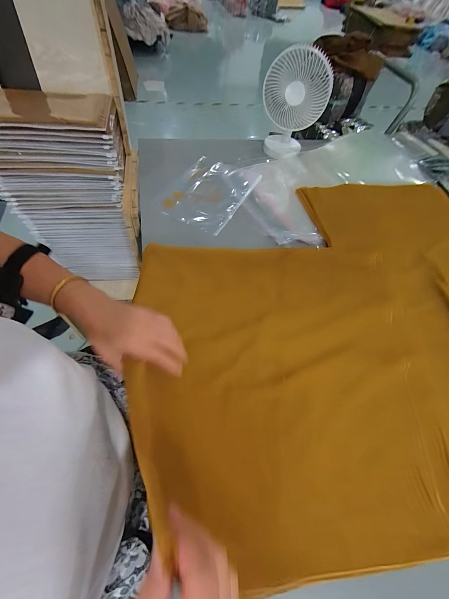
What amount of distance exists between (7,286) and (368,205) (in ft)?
2.665

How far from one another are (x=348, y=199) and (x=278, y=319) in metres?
0.465

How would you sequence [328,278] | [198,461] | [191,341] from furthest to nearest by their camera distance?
[328,278]
[191,341]
[198,461]

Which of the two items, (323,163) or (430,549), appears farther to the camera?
(323,163)

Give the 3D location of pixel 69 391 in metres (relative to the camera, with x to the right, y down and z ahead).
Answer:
(-0.147, 0.088, 0.235)

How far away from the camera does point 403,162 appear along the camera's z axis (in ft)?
2.568

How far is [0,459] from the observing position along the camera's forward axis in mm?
159

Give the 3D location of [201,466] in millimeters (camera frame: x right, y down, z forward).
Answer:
(-30, 225, 334)

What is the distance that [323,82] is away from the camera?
0.654 m

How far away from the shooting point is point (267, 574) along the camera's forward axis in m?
0.283

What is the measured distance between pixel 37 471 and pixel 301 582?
0.324 meters

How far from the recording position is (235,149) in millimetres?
825

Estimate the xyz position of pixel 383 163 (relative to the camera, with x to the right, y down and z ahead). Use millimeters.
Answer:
(508, -434, 790)

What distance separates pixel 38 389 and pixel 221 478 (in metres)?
0.260

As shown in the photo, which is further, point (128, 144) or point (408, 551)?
point (128, 144)

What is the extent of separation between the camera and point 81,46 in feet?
1.796

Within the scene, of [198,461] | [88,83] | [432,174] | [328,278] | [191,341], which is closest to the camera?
[198,461]

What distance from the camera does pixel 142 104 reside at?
2.160 metres

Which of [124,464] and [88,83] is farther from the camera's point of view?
[88,83]

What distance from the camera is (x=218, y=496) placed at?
321 millimetres

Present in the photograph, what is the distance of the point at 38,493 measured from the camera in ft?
0.566

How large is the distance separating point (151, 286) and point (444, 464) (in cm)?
56.0

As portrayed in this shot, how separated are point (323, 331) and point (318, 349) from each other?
0.127 feet
